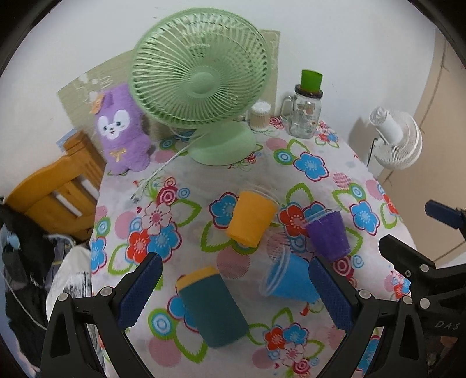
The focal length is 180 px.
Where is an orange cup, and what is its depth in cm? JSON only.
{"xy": [250, 217], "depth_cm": 26.6}
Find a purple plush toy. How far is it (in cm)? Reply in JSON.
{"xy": [120, 131], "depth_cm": 32.6}
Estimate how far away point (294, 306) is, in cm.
23.6
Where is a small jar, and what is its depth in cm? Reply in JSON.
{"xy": [260, 115], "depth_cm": 43.0}
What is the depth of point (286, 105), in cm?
45.7
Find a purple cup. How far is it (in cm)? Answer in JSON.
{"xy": [328, 234], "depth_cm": 24.1}
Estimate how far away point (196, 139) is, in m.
0.425
